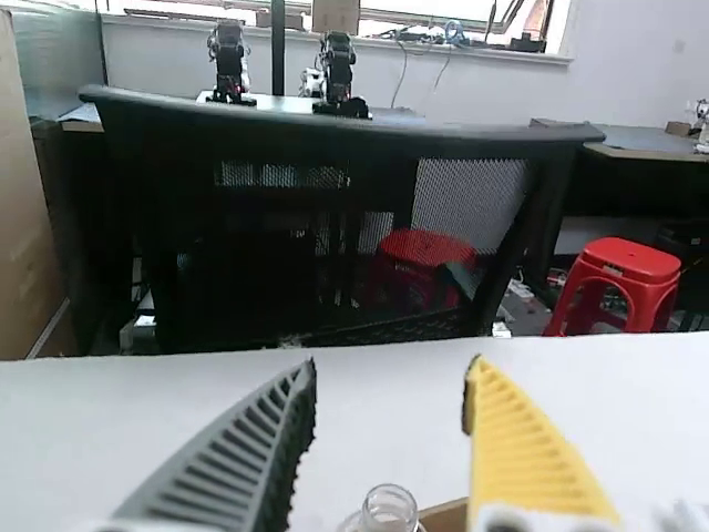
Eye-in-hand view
### Could you estimate how far the surface at (627, 74) is from the camera (metres)? Answer in a sentence.
The range from the camera to the surface at (627, 74) is 2.13 meters.

### Quick one: depth of the surface at (176, 64) (metres)? Answer in a sentence.
As far as I can tell, the surface at (176, 64) is 1.96 meters from the camera.

### Camera-to-surface at (371, 384) range (metres)? Answer in a sentence.
The scene depth at the surface at (371, 384) is 0.46 meters.

### Is the surface at (562, 416) at less than 0.9 meters from the camera?
yes

### Camera-to-surface at (511, 476) range (metres)? Answer in a sentence.
The distance between the lens and the surface at (511, 476) is 0.08 meters.

### Estimate, in the real 3D scene, the distance from the surface at (414, 59) to the surface at (511, 476). In metres, please. Answer in a sentence.
As the crow flies, the surface at (414, 59) to the surface at (511, 476) is 2.17 meters.

### What is the depth value of the surface at (629, 214) (metres)? Answer in a sentence.
The distance from the camera to the surface at (629, 214) is 2.05 meters.

